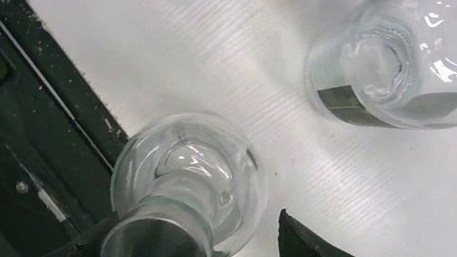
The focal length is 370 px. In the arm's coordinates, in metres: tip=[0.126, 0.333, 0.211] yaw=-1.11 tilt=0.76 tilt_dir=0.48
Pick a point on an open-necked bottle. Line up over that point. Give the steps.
Open-necked bottle: pixel (407, 52)
Going straight down, the gripper lands at: (198, 224)
Gap right in the picture ≈ 0.102 m
Gap up in the picture ≈ 0.075 m
Picture right, in the arm's axes = (cos(yaw), sin(yaw)) = (cos(-1.11), sin(-1.11)) = (0.445, -0.896)
Picture up, in the arm's axes = (-sin(yaw), cos(yaw)) = (0.896, 0.445)
Move = gap right * picture right + gap up * picture up = 0.102 * (0.445, -0.896) + 0.075 * (0.896, 0.445) = (0.113, -0.058) m
Goal = tip + move = (0.126, 0.333) + (0.113, -0.058) = (0.239, 0.275) m
Length of the move = sqrt(0.113^2 + (-0.058)^2) = 0.127 m
Lined up already (within 0.02 m)? 0.127 >= 0.02, so no
